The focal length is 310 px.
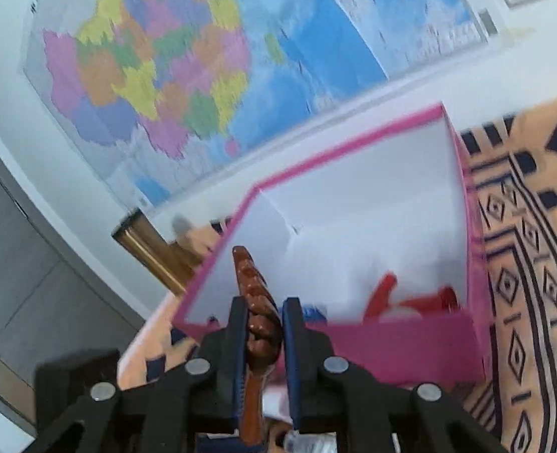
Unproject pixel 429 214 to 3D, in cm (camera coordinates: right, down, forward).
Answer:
(17.4, -1.4, 32.5)

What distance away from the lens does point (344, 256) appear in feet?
1.230

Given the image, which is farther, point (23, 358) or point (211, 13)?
point (23, 358)

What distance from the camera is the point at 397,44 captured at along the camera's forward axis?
0.280 meters

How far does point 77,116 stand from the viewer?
2.033 ft

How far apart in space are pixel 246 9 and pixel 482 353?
421 mm

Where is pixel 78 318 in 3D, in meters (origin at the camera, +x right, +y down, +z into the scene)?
(-0.982, 0.458, 1.243)

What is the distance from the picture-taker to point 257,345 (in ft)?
0.359

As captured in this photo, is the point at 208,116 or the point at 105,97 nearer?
the point at 208,116

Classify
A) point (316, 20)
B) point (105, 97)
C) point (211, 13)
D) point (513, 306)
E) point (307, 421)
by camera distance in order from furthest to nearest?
1. point (105, 97)
2. point (211, 13)
3. point (316, 20)
4. point (513, 306)
5. point (307, 421)

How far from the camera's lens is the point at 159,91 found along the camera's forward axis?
46.9 centimetres

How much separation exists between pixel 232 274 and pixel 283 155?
0.642 feet

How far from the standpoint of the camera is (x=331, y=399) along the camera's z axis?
0.229 ft

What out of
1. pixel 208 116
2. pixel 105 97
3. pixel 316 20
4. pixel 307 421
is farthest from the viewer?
pixel 105 97

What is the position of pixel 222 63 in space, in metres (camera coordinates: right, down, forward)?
(-0.077, -0.231, 0.387)

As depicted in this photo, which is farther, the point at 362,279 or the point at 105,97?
the point at 105,97

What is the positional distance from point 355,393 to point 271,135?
41.8 cm

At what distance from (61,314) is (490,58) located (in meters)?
1.703

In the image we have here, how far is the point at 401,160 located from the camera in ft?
1.088

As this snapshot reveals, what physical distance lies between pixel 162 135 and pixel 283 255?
327mm

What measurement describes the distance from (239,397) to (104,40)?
24.12 inches

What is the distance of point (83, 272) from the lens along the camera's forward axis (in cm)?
130.7

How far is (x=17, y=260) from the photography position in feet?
3.512
